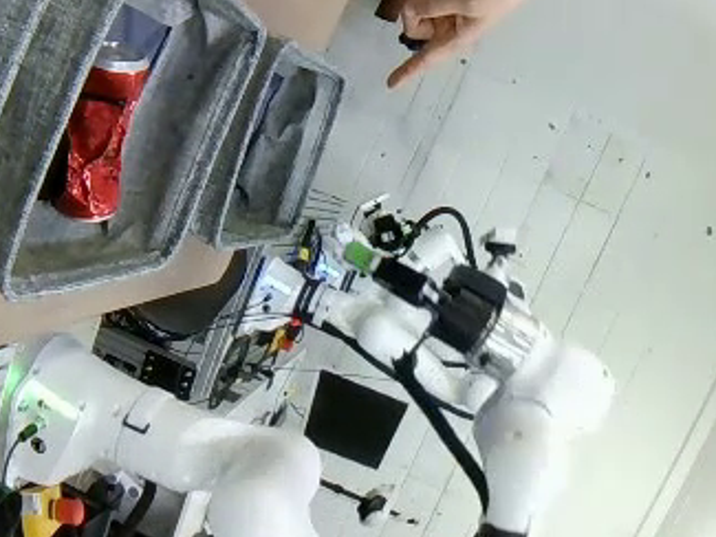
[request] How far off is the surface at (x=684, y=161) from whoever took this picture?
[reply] roughly 367.6 centimetres
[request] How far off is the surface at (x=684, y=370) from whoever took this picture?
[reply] roughly 369.2 centimetres
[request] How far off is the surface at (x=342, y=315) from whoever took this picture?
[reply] roughly 221.9 centimetres
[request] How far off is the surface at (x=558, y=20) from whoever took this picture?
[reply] roughly 374.1 centimetres
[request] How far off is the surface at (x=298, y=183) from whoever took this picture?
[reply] roughly 102.5 centimetres
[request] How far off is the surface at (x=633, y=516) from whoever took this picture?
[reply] roughly 372.2 centimetres
